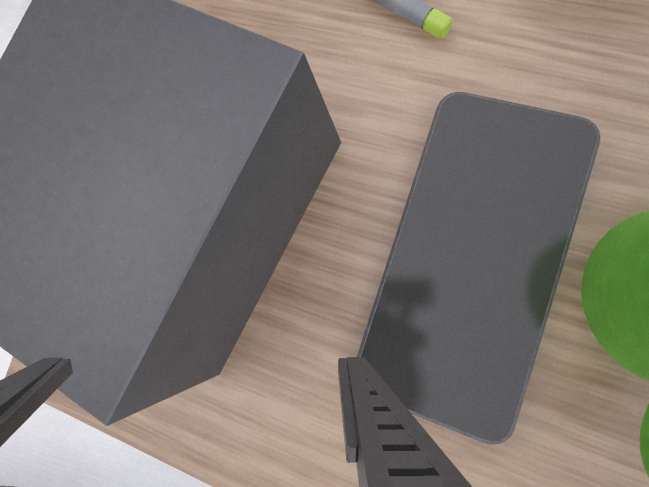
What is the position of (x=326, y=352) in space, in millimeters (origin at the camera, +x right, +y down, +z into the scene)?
(1, 54, 198)

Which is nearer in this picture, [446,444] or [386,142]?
[446,444]

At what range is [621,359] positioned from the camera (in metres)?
0.17

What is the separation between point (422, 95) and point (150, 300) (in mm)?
162

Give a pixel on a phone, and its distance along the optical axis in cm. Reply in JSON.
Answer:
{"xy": [479, 261], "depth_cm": 18.1}

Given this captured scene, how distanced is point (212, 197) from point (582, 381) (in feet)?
0.57

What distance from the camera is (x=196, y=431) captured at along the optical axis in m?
0.21

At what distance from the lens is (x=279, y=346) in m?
0.20

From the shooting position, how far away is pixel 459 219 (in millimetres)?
185

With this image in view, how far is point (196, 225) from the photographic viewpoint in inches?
5.08

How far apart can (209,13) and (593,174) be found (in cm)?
22.6

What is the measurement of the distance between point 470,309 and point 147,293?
0.14 meters

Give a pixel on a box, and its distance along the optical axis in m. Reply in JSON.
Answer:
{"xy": [146, 190], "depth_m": 0.134}

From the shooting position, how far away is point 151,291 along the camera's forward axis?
130 mm

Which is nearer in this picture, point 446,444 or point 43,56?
point 43,56

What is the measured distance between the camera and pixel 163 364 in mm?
144

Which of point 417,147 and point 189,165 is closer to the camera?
point 189,165

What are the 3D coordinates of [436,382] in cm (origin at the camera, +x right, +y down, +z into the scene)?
(5.1, 6.3, 17.9)

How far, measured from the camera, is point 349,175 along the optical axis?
0.21 meters
